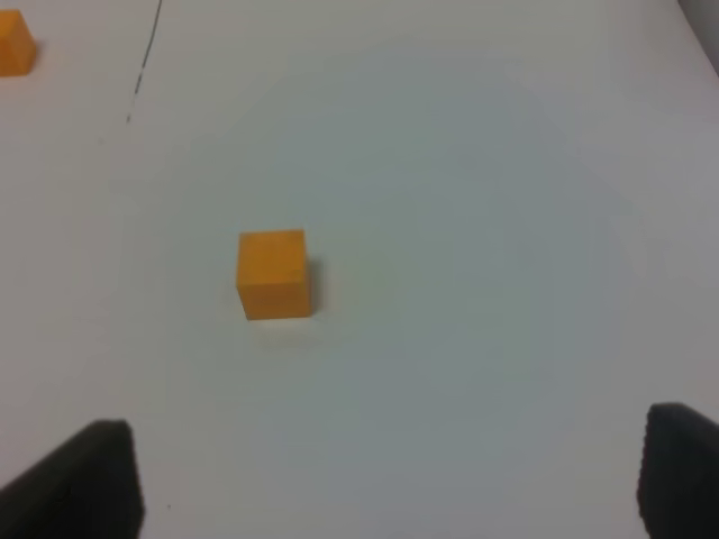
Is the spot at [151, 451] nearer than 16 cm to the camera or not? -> No
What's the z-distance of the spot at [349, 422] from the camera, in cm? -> 36.4 cm
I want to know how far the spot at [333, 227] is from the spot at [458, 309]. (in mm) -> 104 mm
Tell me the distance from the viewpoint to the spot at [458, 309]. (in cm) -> 40.8 cm
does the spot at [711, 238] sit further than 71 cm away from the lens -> No
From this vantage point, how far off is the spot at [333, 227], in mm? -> 453 mm
